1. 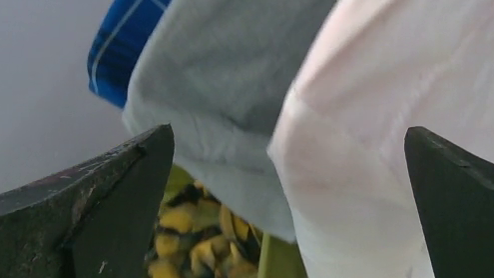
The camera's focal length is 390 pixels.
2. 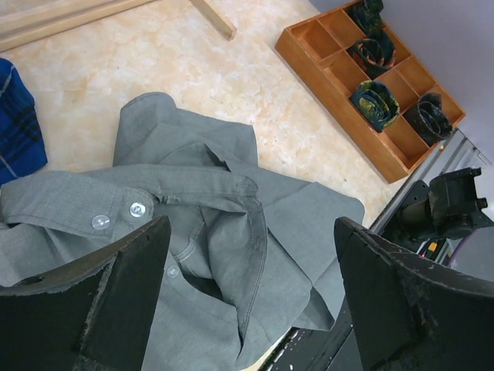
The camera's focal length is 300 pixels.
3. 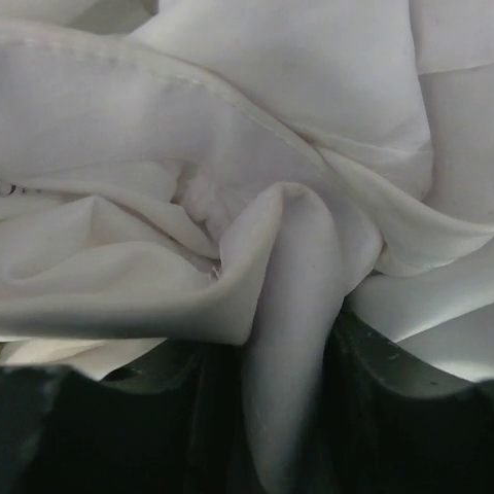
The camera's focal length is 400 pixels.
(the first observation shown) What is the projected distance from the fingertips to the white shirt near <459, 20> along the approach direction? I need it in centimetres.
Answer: 8.6 cm
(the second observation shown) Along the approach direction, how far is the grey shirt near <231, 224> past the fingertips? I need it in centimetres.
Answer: 11.7 cm
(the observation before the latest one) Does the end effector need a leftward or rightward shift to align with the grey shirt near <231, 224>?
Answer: left
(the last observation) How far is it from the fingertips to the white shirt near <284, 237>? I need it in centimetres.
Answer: 4.8 cm
